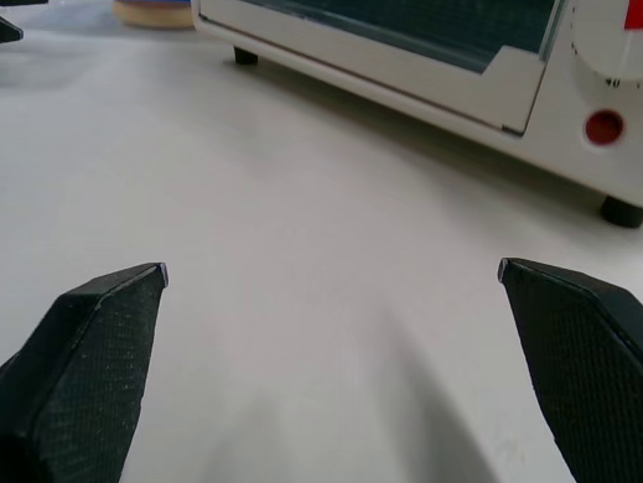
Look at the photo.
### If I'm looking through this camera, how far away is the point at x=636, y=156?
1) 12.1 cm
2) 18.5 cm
2) 18.5 cm

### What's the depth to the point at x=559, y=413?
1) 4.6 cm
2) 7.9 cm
2) 7.9 cm

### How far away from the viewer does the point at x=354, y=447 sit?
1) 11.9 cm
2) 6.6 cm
1) 11.9 cm

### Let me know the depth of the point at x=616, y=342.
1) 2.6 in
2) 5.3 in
1) 2.6 in

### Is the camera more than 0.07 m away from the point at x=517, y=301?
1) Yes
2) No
1) Yes

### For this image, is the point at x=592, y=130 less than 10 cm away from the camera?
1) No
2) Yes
1) No

